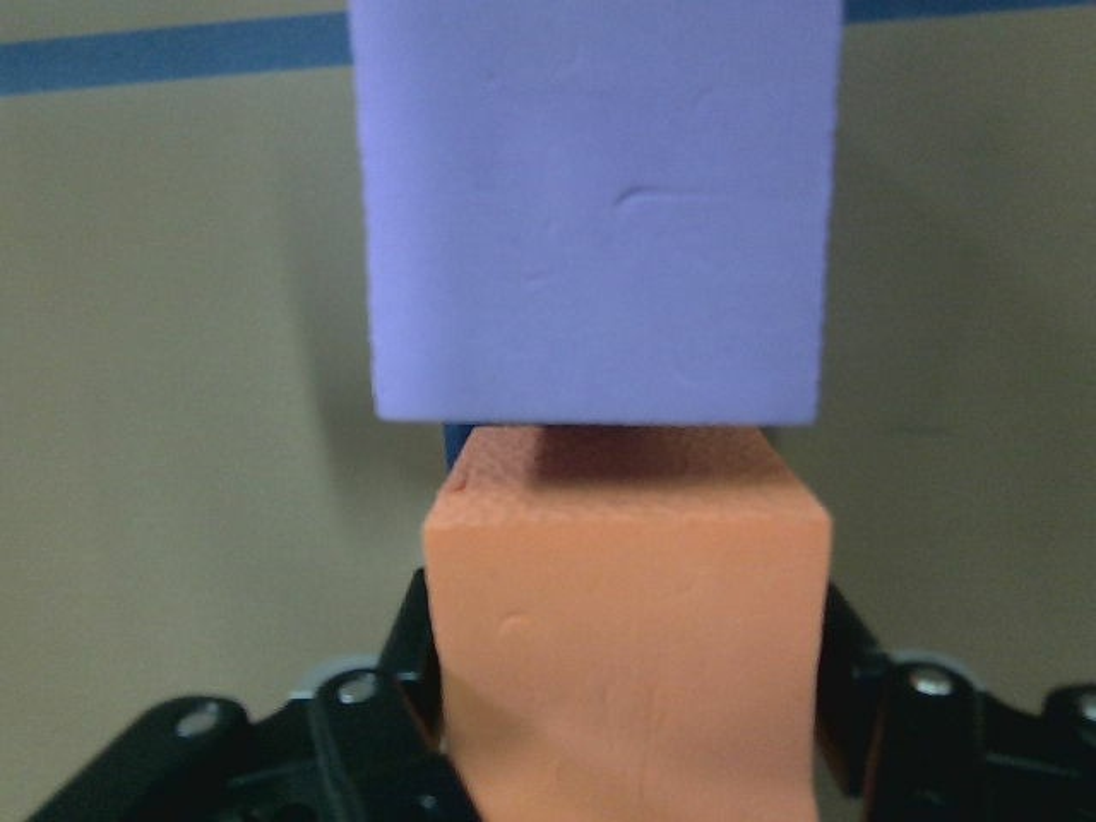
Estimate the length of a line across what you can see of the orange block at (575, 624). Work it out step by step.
Physical span ≈ 5.5 cm
Edges: (434, 624), (819, 624)
Span in the image = 819 - 434 = 385 px
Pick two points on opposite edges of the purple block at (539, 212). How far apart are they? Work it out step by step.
Physical span ≈ 5.7 cm
Edges: (367, 212), (826, 212)
Span in the image = 826 - 367 = 459 px
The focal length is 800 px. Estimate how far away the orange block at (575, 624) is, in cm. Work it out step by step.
Depth = focal length × physical span / span in the image = 800 × 5.5 / 385 = 11.4 cm
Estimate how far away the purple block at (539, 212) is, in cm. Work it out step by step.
Depth = focal length × physical span / span in the image = 800 × 5.7 / 459 = 9.9 cm
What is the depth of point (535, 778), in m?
0.122
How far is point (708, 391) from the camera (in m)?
0.104
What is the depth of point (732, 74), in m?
0.095
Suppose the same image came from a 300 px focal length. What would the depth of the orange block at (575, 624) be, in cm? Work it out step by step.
Depth = focal length × physical span / span in the image = 300 × 5.5 / 385 = 4.3 cm
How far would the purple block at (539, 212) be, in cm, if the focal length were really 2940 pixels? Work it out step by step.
Depth = focal length × physical span / span in the image = 2940 × 5.7 / 459 = 36.5 cm
